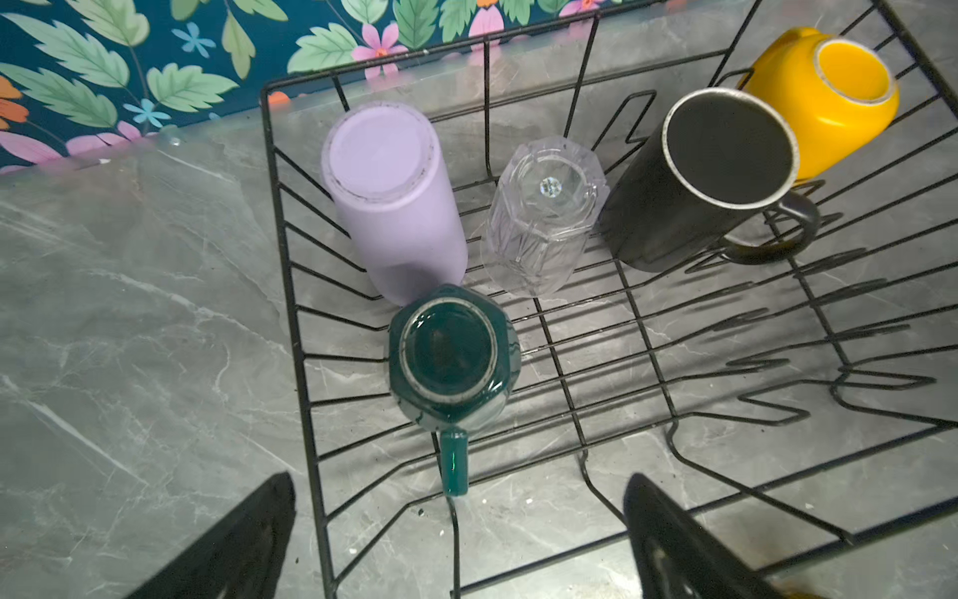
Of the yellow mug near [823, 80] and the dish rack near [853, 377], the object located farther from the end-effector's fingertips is the dish rack.
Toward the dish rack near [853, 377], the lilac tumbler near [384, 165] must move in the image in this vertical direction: down.
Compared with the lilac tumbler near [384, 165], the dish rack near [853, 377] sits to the right in the photo.
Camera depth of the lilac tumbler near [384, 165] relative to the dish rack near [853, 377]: closer.
